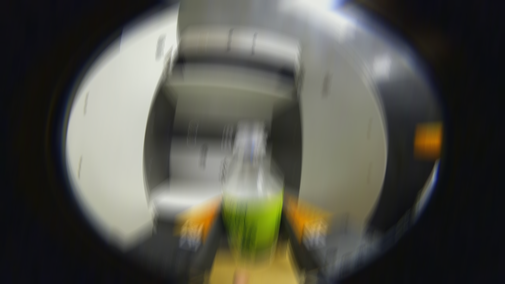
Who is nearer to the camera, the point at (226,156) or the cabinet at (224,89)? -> The cabinet at (224,89), I think.
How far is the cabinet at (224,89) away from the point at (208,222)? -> It comes to 0.468 m.
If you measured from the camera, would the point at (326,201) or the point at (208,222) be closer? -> The nearer one is the point at (208,222).
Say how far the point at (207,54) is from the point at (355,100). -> Around 0.540 m, point to point.
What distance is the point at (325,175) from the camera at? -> Approximately 0.278 m.
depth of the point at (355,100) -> Roughly 0.201 m.
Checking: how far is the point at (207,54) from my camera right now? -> I'd say 0.361 m.
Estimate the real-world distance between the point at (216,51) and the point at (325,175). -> Straight line: 0.606 m.
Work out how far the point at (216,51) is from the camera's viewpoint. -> The depth is 0.351 m.
